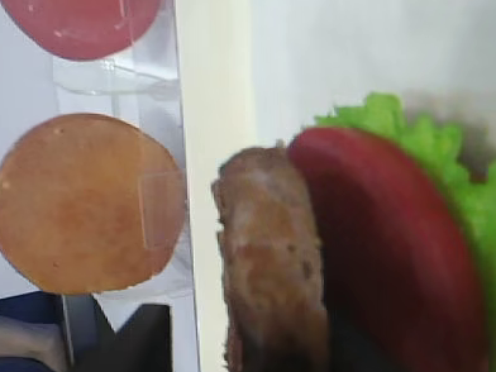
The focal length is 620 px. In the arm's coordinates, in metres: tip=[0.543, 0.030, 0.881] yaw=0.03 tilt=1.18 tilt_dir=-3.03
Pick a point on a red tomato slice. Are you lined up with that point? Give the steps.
Red tomato slice: at (401, 276)
Going straight down, the gripper lands at: (370, 305)
Offset right in the picture: about 0.007 m
Offset up in the picture: about 0.012 m
Picture right, in the arm's axes = (cos(yaw), sin(yaw)) = (cos(0.03), sin(0.03)) = (1.000, 0.030)
Picture up, in the arm's axes = (-sin(yaw), cos(yaw)) = (-0.030, 1.000)
Move = offset right * picture right + offset up * picture up = 0.007 * (1.000, 0.030) + 0.012 * (-0.030, 1.000) = (0.007, 0.012) m
New position = tip + move = (0.543, 0.030) + (0.007, 0.012) = (0.550, 0.042) m
Distance to move = sqrt(0.007^2 + 0.012^2) = 0.014 m
Lined up (within 0.02 m)? 0.014 < 0.02, so yes
